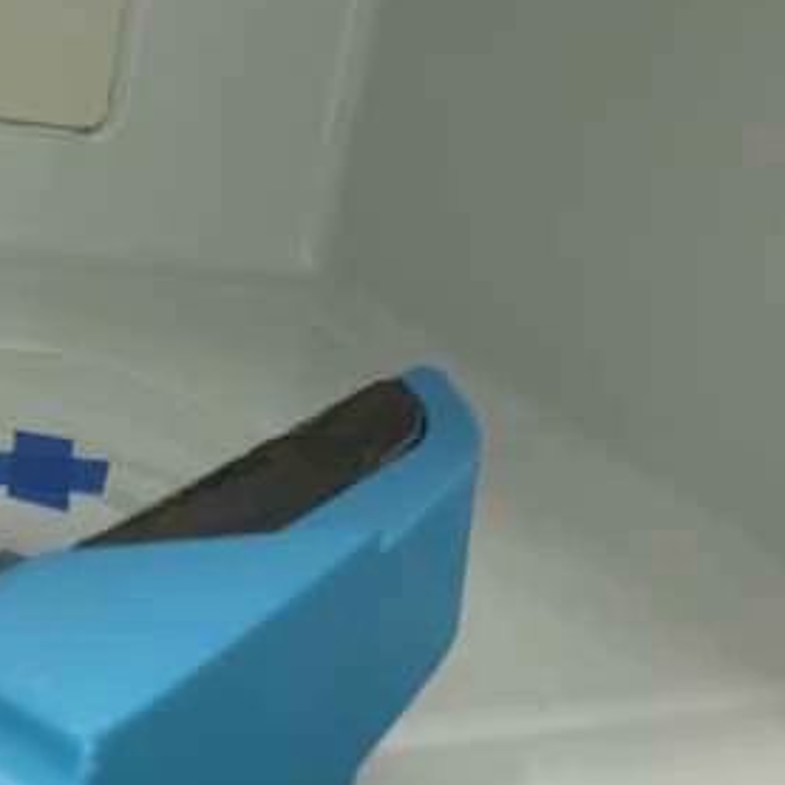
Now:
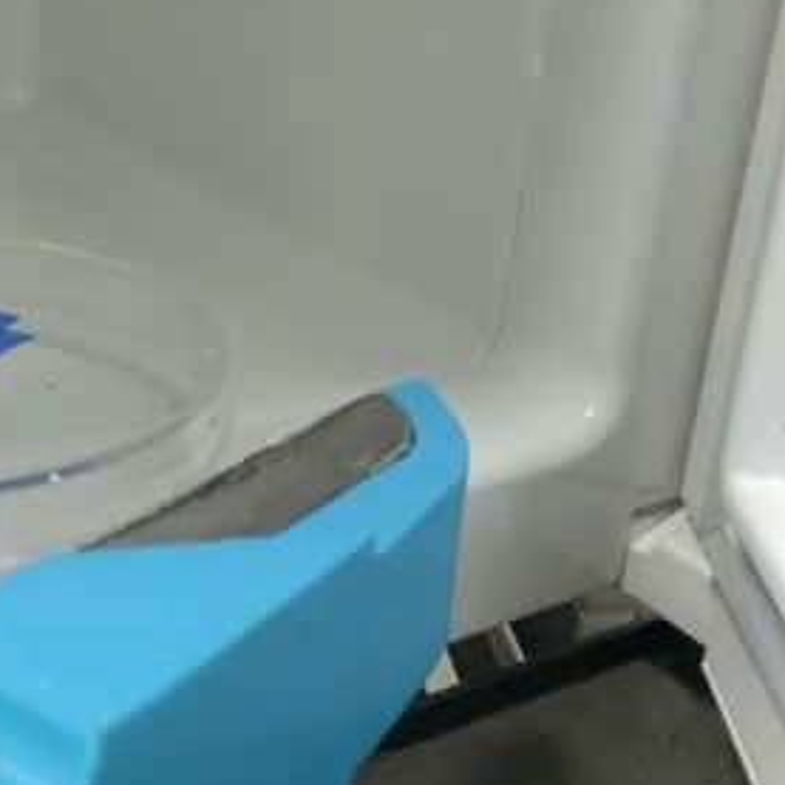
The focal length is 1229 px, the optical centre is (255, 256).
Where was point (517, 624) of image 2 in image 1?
out of view
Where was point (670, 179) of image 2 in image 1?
out of view
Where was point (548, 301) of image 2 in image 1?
out of view
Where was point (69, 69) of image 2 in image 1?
[367, 245]
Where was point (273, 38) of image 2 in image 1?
[635, 261]
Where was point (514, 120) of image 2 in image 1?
out of view
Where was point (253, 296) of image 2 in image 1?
[600, 540]
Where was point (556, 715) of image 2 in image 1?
out of view
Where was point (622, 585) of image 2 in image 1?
out of view
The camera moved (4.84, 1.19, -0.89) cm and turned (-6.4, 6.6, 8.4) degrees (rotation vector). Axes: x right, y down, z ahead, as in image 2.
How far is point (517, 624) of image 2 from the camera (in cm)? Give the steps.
In image 1: out of view, so can't triangulate
Depth by eye ≈ 23.6 cm
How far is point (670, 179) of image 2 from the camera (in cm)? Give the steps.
In image 1: out of view, so can't triangulate
Depth by eye ≈ 21.2 cm
